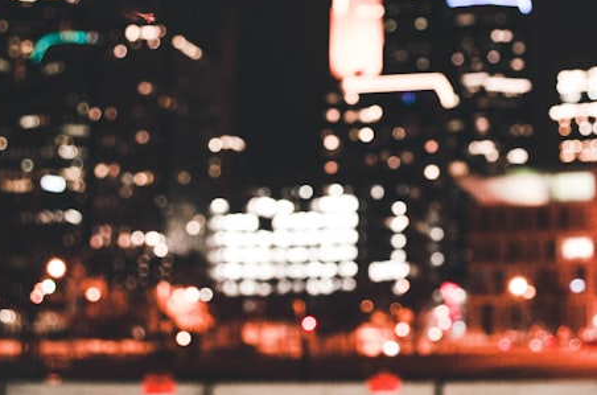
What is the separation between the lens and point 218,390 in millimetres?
16978

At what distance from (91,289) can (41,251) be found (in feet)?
42.4

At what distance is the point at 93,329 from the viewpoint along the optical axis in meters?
76.3

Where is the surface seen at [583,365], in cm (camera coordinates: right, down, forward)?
(1174, 691, 4364)

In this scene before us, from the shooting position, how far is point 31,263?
2072 inches

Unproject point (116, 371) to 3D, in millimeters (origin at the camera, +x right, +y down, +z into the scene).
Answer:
(-6664, 6405, 40936)

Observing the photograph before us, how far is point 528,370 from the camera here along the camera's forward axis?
133 feet

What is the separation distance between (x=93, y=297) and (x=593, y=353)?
38.4 metres

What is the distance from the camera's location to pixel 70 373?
40.6 meters

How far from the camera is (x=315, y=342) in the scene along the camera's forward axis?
6642cm

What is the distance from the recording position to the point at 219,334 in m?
76.6

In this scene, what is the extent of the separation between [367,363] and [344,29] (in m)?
30.1

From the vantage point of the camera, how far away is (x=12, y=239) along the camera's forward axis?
249 ft

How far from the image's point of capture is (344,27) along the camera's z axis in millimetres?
69684

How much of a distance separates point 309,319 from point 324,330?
2491 centimetres

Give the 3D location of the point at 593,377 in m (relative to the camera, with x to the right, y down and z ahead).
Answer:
(9.78, 5.94, 35.05)

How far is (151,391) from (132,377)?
73.7 ft

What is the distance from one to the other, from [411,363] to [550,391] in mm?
32969
